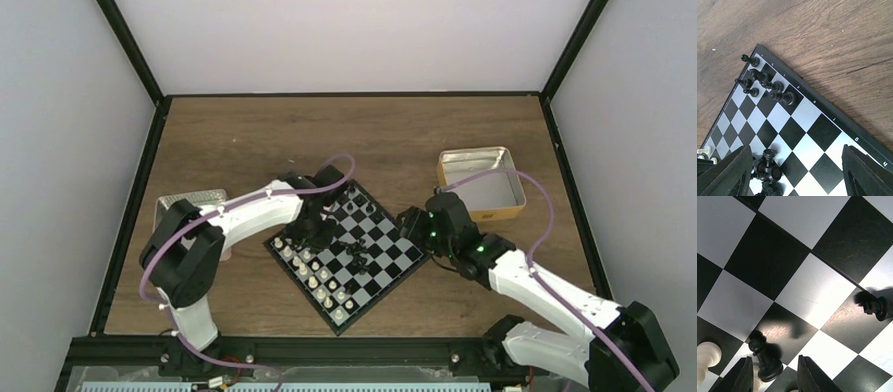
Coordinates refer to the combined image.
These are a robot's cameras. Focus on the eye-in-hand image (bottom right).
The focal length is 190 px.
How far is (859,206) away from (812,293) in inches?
1.83

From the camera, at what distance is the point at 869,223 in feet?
0.307

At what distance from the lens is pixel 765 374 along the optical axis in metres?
0.103

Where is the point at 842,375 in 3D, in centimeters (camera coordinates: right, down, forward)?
(3.1, 5.3, 12.4)

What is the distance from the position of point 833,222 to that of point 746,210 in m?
0.041

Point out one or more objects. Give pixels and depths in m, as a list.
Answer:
- black pawn (765, 360): 0.105 m

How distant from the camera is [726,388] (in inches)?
2.34

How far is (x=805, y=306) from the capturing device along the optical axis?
0.105 m

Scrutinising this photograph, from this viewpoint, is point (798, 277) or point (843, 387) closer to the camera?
point (798, 277)

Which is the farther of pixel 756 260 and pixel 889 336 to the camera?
pixel 889 336

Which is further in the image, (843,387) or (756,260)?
(843,387)

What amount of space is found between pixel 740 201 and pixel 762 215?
0.039 feet

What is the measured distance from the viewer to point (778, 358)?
115 mm

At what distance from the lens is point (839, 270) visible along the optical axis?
100 millimetres

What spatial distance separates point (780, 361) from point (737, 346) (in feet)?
0.088

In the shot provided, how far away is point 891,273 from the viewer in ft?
0.340

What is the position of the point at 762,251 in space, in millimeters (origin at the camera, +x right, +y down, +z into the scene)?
(-16, -21, 92)

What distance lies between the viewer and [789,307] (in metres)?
0.104
